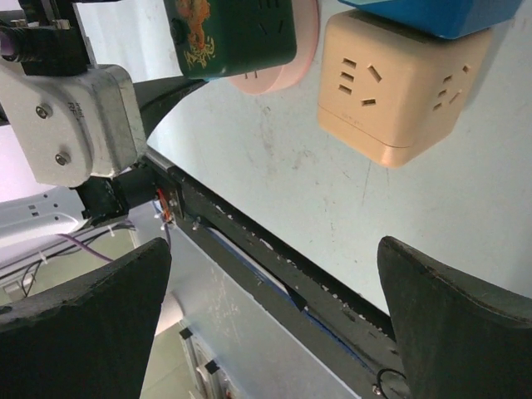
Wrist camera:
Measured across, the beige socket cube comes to 7 centimeters.
